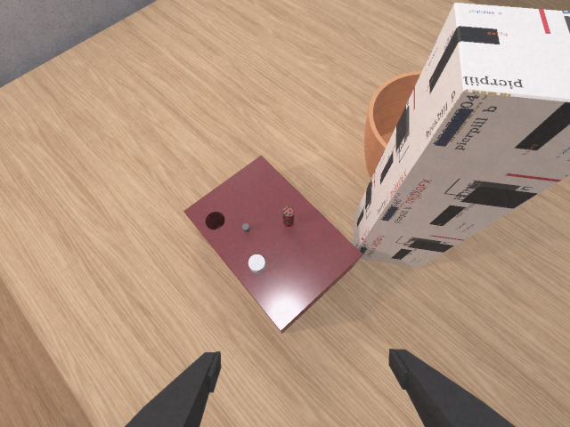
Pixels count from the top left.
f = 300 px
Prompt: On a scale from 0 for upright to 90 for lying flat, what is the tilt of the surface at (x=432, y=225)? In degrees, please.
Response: 0

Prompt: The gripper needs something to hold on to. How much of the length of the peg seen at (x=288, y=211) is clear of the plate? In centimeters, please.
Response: 2.6

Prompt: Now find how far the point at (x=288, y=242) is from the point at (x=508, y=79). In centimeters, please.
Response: 21.7

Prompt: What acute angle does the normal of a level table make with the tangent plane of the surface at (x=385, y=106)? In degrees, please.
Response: 9

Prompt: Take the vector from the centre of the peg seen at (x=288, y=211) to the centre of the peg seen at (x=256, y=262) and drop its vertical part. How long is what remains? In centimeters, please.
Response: 5.5

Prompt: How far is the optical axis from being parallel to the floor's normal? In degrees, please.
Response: 24

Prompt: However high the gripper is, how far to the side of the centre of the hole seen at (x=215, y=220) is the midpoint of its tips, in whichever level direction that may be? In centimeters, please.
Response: 15.2

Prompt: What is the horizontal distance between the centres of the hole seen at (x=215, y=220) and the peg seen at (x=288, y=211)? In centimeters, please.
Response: 7.7

